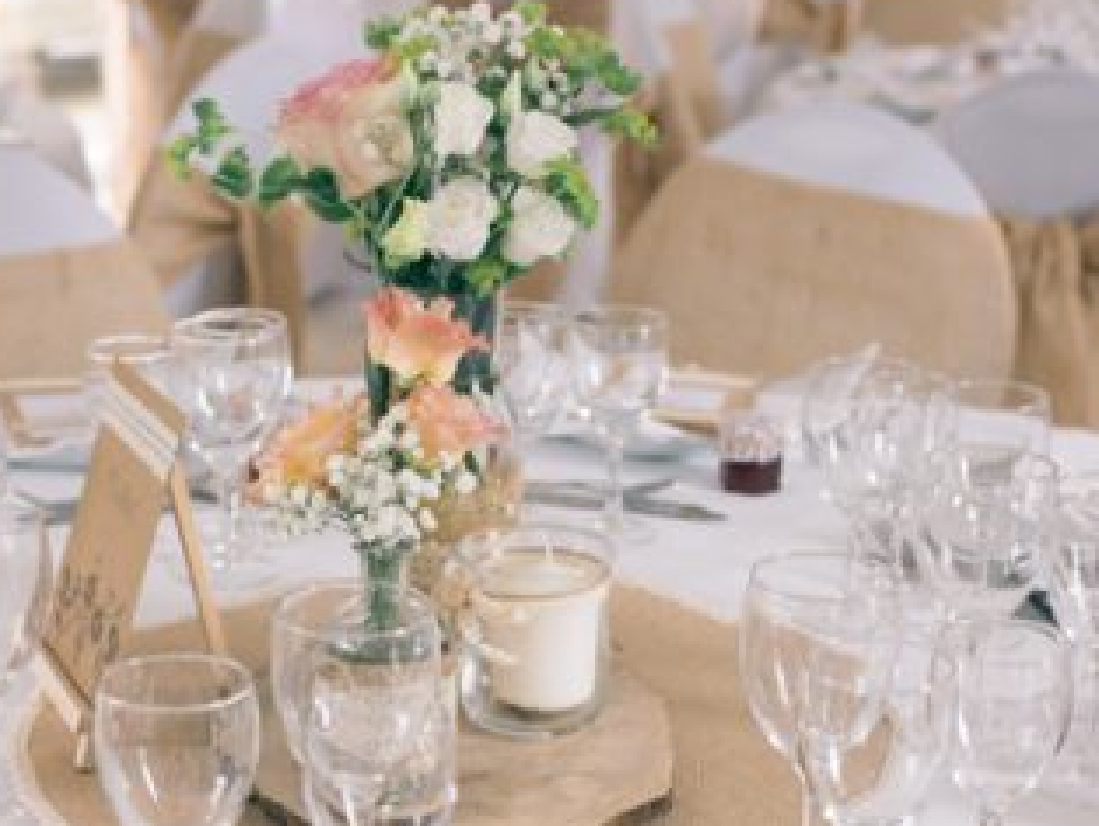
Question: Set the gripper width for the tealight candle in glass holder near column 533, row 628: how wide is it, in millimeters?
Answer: Around 78 mm, I'd say.

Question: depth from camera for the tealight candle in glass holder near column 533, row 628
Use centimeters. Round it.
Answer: It's 180 cm away.

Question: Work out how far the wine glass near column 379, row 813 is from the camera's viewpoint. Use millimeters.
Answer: Close to 1534 mm.

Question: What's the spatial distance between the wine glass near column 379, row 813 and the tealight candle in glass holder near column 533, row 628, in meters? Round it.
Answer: 0.29 m or so.

